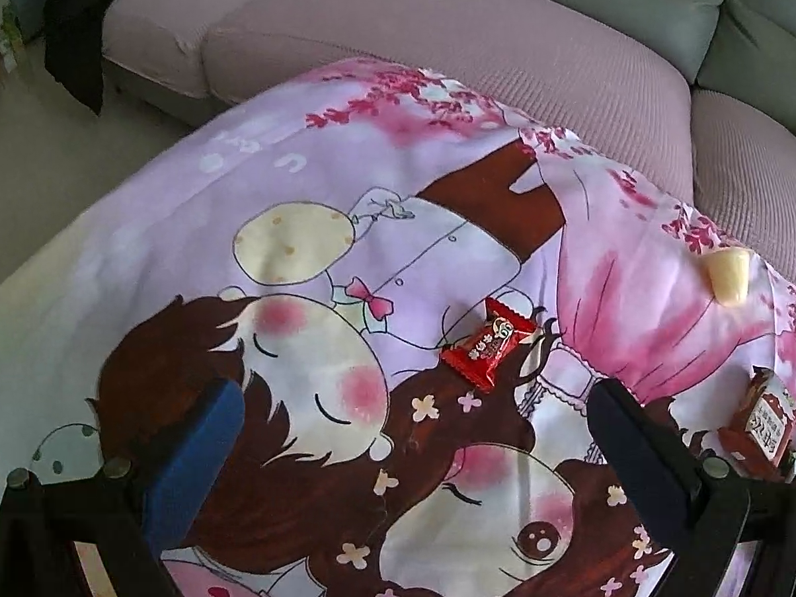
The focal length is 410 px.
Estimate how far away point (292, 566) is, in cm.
13.0
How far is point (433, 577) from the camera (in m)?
0.135
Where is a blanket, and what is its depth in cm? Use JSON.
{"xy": [164, 221], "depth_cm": 22.2}
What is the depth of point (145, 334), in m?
0.177
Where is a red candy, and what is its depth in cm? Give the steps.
Pixel: (488, 344)
Edges: (462, 376), (516, 312)
Size in pixels = √((516 - 462)² + (376 - 312)²) = 84 px
Physical size ≈ 4.1 cm
Distance = focal length · physical size / size in pixels = 410 · 4.1 / 84 = 20.0 cm
